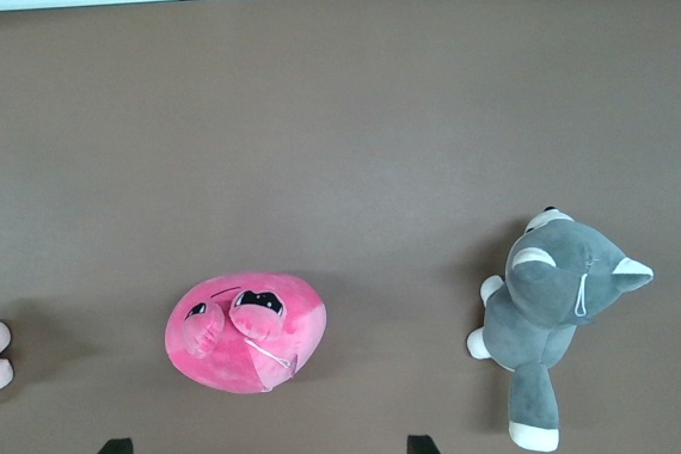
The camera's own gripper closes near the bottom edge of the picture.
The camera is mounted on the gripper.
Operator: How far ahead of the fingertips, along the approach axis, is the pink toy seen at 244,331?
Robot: Roughly 0.285 m
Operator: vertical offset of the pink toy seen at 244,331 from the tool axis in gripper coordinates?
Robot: Down: 0.026 m
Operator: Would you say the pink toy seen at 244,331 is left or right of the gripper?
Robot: Left
